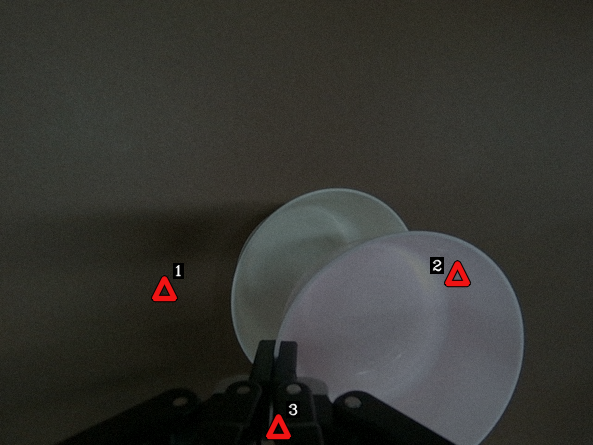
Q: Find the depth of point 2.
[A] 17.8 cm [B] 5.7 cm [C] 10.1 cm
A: A
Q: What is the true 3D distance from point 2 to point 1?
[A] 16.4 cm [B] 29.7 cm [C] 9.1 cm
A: A
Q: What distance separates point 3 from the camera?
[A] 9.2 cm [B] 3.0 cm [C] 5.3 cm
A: A
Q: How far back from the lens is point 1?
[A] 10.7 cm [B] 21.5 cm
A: B
